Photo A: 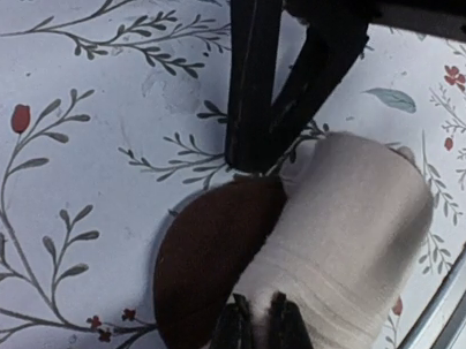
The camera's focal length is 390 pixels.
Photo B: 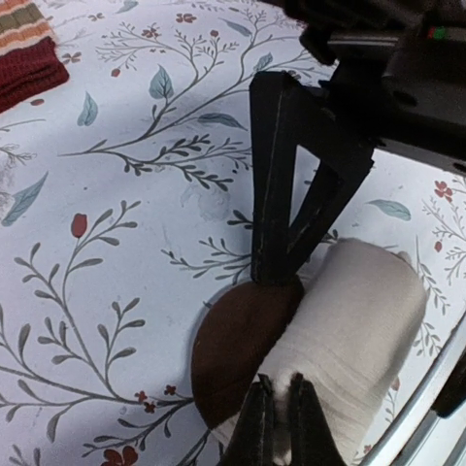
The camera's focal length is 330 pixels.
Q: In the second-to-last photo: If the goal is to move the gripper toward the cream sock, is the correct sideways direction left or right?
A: right
